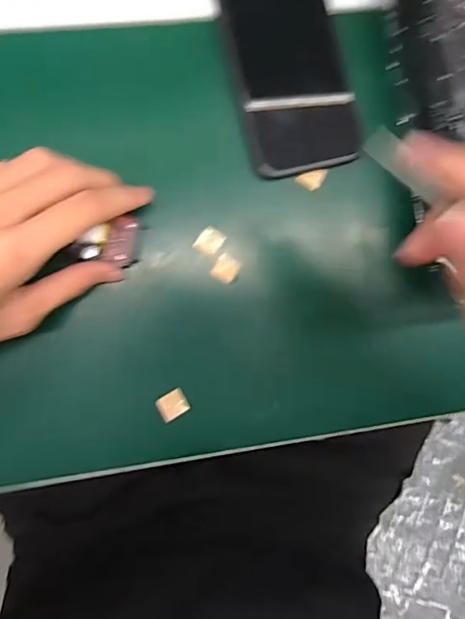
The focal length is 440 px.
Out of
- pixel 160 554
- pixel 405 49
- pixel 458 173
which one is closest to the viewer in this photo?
pixel 458 173

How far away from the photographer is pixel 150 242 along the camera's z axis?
1.335 ft

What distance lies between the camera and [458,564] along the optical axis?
1073 mm

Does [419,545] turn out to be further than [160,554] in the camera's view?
Yes

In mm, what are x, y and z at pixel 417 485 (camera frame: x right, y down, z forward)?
(398, 368, 1044)

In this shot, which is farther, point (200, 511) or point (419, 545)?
point (419, 545)

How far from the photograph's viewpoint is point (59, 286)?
253mm

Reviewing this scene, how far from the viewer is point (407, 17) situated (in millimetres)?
270

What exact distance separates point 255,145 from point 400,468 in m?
0.471

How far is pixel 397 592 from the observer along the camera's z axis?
1053 mm

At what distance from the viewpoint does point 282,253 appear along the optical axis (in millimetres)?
421

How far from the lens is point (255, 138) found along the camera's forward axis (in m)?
0.284

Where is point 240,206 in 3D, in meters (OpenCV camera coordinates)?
(0.007, -0.102, 0.412)

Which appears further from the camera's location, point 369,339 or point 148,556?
point 148,556

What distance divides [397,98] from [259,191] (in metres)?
0.143

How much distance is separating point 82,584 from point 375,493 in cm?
34.2

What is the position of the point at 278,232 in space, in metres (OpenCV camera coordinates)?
(0.043, -0.077, 0.416)

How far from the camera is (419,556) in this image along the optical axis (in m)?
1.057

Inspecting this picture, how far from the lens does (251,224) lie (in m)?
0.417

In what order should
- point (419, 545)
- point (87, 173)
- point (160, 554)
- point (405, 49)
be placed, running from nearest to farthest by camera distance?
point (87, 173) < point (405, 49) < point (160, 554) < point (419, 545)

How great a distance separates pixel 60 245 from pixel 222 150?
0.743 ft

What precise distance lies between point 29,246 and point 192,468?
1.236 ft

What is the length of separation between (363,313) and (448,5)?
24.3 centimetres
